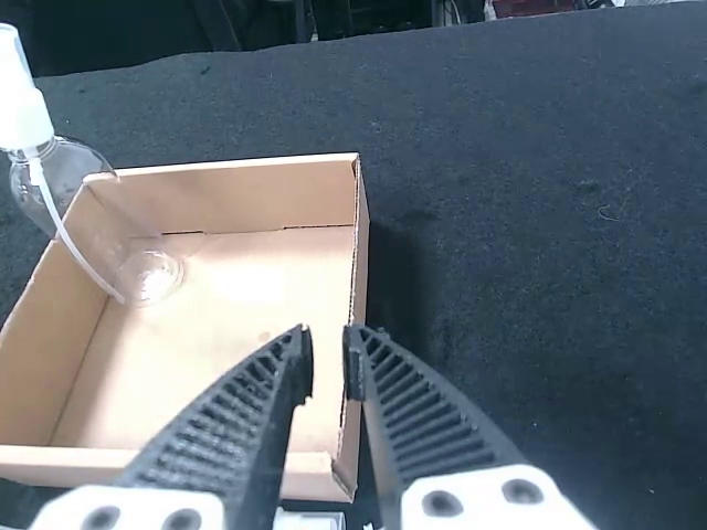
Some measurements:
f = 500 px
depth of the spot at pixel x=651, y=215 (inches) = 10.8
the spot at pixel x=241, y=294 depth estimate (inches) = 11.9
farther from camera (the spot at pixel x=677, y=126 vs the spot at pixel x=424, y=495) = spot at pixel x=677, y=126
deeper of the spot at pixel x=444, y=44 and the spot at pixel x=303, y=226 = spot at pixel x=444, y=44
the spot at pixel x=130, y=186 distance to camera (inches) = 11.8
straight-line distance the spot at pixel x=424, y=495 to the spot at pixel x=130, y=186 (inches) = 10.9
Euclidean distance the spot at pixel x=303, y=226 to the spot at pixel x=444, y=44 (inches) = 7.7
